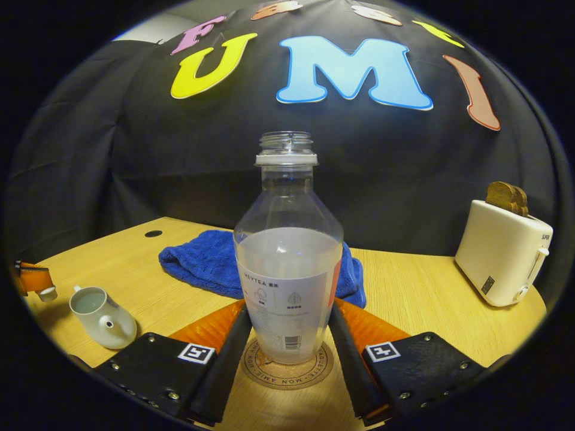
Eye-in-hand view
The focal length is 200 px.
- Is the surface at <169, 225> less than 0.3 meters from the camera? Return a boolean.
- false
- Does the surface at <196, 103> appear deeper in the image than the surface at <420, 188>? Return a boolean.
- true
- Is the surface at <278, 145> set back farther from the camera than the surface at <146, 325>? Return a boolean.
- false
